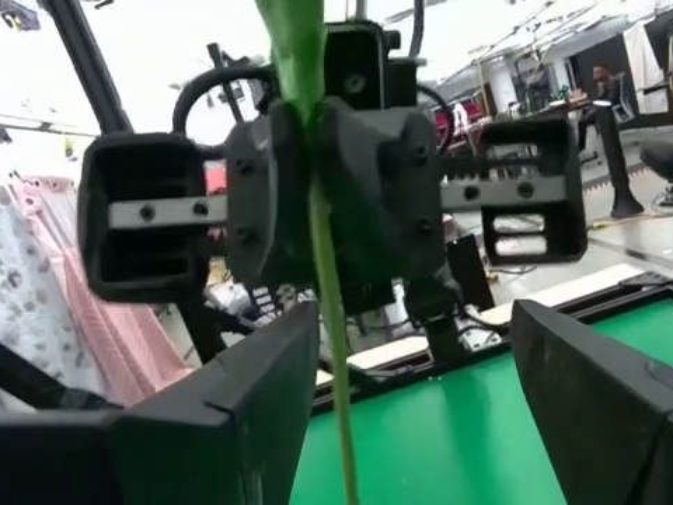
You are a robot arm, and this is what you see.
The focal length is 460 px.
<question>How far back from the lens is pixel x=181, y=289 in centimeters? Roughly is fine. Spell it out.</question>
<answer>eighteen centimetres</answer>
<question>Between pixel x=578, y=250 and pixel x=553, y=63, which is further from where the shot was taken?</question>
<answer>pixel x=553, y=63</answer>
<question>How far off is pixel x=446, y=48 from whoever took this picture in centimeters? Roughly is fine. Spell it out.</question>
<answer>five hundred nineteen centimetres</answer>
